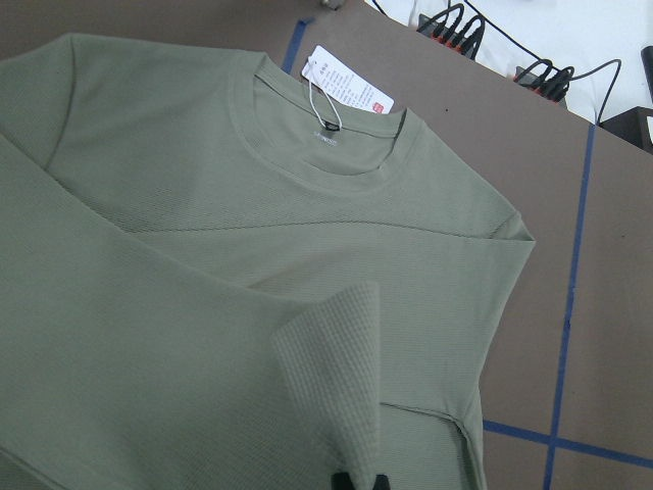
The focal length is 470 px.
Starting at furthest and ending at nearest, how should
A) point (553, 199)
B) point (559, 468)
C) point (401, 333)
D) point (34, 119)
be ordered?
point (553, 199)
point (559, 468)
point (401, 333)
point (34, 119)

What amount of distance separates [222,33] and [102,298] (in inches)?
10.51

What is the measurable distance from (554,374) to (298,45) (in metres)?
0.449

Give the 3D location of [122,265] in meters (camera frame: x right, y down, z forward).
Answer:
(-0.163, 0.014, 0.380)

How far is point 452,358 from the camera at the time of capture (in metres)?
0.484

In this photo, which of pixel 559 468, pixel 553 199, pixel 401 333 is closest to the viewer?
pixel 401 333

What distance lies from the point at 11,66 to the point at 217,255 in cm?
22.1

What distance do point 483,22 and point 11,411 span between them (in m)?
0.714

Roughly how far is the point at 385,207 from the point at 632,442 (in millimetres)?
412

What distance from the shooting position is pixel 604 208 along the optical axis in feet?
1.980

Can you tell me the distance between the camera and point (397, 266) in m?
0.478

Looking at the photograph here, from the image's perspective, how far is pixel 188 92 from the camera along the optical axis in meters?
0.426

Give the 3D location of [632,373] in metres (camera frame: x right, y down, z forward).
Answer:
(0.371, 0.152, 0.575)

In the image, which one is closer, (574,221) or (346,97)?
(346,97)

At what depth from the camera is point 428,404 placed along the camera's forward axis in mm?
462

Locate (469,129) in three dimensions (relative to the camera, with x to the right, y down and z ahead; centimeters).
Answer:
(16.3, -13.6, 54.3)

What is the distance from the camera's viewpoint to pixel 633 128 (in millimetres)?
722

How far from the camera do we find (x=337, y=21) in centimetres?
50.0

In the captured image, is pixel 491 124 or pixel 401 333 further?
pixel 491 124

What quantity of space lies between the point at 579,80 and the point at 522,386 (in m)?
0.522

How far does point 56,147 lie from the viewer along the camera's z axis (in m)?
0.378

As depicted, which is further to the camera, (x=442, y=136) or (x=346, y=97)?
(x=442, y=136)

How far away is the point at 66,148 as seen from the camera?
38.1cm
